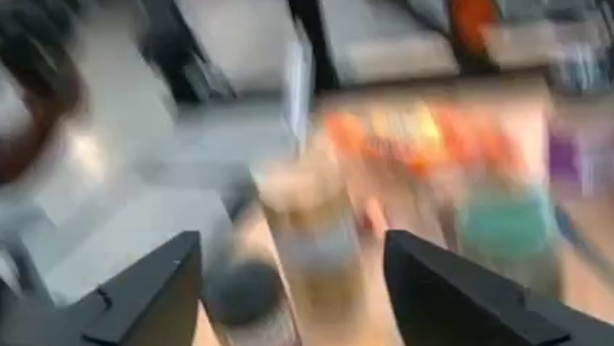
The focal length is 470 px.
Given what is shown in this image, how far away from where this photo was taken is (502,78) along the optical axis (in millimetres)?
596

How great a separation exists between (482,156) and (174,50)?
0.48 m

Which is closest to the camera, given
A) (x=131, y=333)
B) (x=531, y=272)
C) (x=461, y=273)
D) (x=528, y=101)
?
(x=131, y=333)

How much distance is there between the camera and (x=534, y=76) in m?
0.59

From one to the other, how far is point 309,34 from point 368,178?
245mm

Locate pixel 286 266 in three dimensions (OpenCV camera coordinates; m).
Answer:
(-0.015, 0.065, 0.331)

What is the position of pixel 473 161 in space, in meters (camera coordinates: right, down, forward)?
(0.146, -0.011, 0.443)

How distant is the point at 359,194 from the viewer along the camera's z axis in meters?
0.47

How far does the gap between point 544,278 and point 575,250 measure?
0.450 feet

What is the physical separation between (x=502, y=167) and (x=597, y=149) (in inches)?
3.96

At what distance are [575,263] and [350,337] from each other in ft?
0.54

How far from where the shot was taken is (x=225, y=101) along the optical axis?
2.469 ft

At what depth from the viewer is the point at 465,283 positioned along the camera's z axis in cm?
8.0

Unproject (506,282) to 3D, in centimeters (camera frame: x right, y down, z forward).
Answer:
(3.2, 1.8, 8.1)

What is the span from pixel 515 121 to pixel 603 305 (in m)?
0.26

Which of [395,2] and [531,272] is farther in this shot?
[395,2]

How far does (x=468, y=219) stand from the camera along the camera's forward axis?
24.6 cm

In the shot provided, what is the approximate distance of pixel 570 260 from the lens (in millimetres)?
351

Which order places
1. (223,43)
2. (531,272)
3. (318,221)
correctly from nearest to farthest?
1. (531,272)
2. (318,221)
3. (223,43)

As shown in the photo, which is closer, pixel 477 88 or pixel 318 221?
pixel 318 221

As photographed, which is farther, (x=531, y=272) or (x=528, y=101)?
(x=528, y=101)

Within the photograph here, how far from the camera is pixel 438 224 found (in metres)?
0.36

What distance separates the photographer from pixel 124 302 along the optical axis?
2.62 inches
